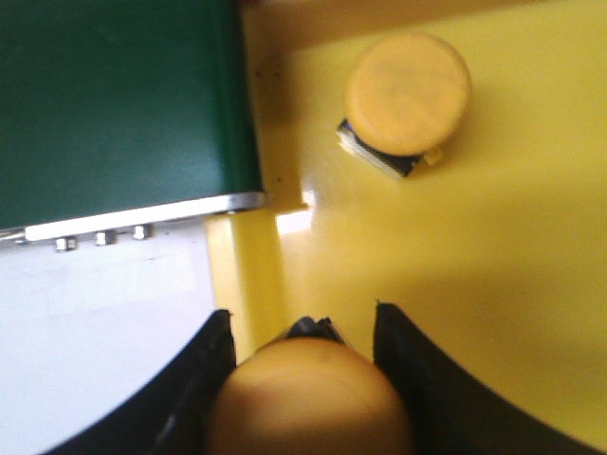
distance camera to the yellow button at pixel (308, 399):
86 mm
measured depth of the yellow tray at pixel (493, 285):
206 mm
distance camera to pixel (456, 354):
206 mm
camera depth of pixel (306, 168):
216 mm
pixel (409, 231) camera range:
210 mm
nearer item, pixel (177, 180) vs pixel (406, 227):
Pixel (177, 180)
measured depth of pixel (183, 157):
152 mm
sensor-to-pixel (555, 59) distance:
206 mm
